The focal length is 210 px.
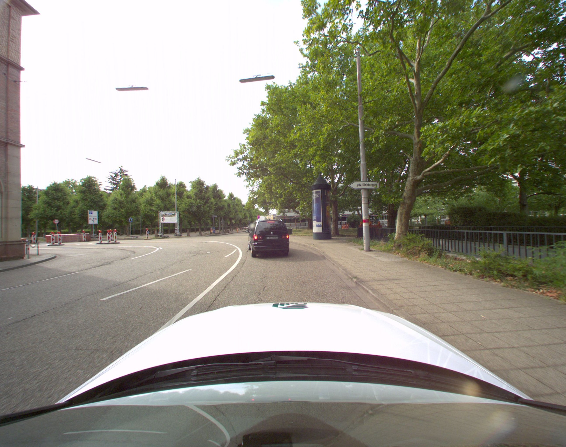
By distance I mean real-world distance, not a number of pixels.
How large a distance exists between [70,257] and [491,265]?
63.7 feet

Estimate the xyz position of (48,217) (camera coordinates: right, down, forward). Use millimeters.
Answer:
(-41572, -879, 36937)

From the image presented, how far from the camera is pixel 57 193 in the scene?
38828 mm

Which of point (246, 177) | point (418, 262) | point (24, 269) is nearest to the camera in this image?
point (418, 262)

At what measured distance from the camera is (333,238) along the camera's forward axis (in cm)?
1854

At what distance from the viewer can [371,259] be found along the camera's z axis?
24.8 ft

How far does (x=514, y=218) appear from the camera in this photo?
36.2 feet

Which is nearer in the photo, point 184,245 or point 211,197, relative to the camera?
point 184,245

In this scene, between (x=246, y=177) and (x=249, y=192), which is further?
(x=249, y=192)

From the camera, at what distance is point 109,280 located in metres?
6.11

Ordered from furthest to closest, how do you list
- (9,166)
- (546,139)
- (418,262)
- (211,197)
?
(211,197), (9,166), (418,262), (546,139)

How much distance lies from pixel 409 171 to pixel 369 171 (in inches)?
182

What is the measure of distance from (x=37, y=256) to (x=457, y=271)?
20667 mm

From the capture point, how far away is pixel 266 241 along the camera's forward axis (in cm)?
905

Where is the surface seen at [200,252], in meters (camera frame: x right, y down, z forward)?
(-5.02, 1.73, 12.28)

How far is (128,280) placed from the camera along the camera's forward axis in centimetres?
600

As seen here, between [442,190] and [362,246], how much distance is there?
708 inches

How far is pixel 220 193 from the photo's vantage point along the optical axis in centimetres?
4332

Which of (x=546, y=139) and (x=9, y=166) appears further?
(x=9, y=166)

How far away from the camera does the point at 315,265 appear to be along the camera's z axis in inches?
295

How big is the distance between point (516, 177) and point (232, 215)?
48617 millimetres

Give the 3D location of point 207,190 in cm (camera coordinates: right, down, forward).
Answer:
(-1396, -560, 3746)

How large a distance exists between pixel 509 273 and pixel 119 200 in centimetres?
4533
